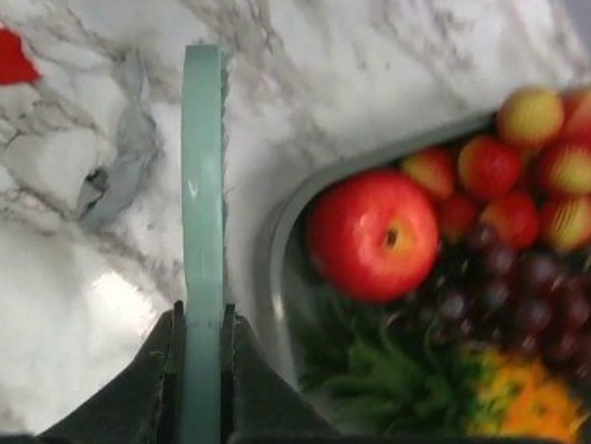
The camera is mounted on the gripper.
Please estimate how far the spot at (79, 187) lies from the apple at (375, 231). [inches]
That's roughly 6.6 inches.
Please estimate how far the spot at (24, 214) lies from the spot at (281, 8). [inches]
That's roughly 8.0 inches.
Please estimate how far the spot at (582, 190) lies from the spot at (329, 292). [inches]
That's roughly 6.4 inches.
Please estimate how far the spot at (503, 0) lies from the spot at (46, 3). [inches]
That's roughly 13.2 inches.
